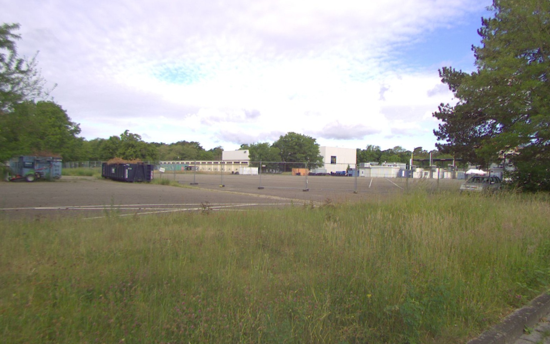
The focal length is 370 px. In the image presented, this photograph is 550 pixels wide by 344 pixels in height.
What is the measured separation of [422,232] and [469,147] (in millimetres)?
27381

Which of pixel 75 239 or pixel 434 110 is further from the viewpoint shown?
pixel 434 110

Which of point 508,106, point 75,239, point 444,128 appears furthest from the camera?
point 444,128

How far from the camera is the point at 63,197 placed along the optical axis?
13.1 meters

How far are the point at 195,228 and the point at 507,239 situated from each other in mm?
4914

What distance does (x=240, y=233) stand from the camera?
6.25 m

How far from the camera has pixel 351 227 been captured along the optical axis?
678 centimetres

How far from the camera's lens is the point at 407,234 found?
5.94m

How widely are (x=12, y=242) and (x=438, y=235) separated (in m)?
6.07

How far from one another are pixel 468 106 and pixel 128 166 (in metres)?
26.3

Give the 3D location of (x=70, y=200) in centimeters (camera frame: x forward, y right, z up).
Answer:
(1195, -664, -89)

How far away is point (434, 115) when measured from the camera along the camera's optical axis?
30482mm

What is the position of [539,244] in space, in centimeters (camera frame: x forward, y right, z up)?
(610, 440, -116)

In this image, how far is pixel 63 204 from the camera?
1099 cm

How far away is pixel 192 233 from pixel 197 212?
1975 mm

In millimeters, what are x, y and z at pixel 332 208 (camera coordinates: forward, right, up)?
(9517, 1485, -912)

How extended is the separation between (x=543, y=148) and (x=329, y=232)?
25.2 m

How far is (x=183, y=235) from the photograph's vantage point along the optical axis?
5.93 metres

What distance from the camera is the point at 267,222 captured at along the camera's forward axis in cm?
678

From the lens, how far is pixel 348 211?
806 centimetres

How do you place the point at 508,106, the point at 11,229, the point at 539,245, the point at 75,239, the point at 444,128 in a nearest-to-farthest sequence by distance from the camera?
the point at 75,239, the point at 11,229, the point at 539,245, the point at 508,106, the point at 444,128

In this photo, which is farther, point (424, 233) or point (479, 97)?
point (479, 97)
